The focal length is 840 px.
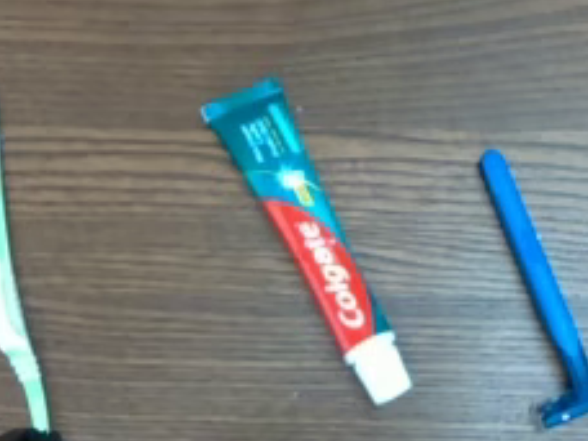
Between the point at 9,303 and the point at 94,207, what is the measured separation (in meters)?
0.049

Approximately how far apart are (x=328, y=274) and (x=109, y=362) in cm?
9.5

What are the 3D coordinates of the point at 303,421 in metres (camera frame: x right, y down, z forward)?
(0.005, 0.078, 0.337)

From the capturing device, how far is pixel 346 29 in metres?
0.375

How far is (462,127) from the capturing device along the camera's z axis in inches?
14.01

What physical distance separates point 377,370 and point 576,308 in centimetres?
8.6

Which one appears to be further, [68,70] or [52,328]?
[68,70]

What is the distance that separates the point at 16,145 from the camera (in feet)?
1.258

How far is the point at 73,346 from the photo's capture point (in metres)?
0.358

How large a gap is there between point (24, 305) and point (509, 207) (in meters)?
0.199

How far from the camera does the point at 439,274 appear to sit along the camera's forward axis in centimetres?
34.3

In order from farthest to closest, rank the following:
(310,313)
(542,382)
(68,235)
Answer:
(68,235) → (310,313) → (542,382)

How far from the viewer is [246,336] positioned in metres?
0.349

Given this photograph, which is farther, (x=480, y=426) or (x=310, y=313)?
(x=310, y=313)

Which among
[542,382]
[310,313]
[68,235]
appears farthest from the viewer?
[68,235]

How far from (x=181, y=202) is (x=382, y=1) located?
125mm

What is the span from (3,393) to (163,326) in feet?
0.214

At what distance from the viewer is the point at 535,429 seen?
0.322m

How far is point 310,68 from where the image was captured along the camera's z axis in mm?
373

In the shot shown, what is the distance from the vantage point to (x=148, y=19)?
38.9cm

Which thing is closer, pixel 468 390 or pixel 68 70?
pixel 468 390

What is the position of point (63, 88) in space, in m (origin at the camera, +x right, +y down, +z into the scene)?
(-0.097, -0.058, 0.387)

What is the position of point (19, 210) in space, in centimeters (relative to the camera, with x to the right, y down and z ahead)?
(-11.1, -0.5, 37.6)
